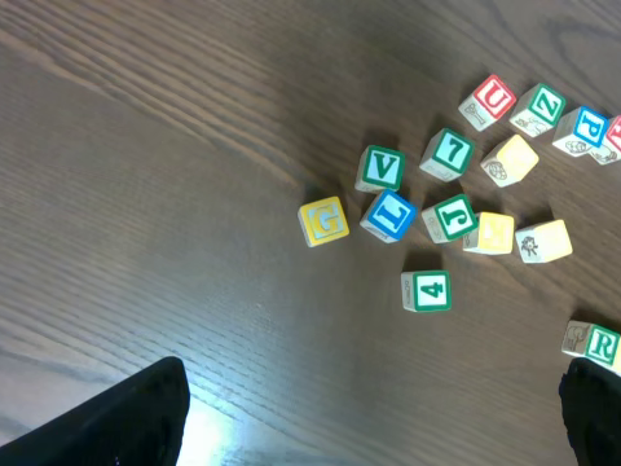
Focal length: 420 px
[request] Would pulling the yellow cube @ <488, 240> toward the blue-lettered cube @ <390, 215> mean dragging it to the left in the image?
[reply] yes
[request] Which would a vertical shutter slit moving right-to-left across the frame expose first, the blue-lettered cube @ <390, 215> or the yellow cube @ <488, 240>?
[reply] the yellow cube
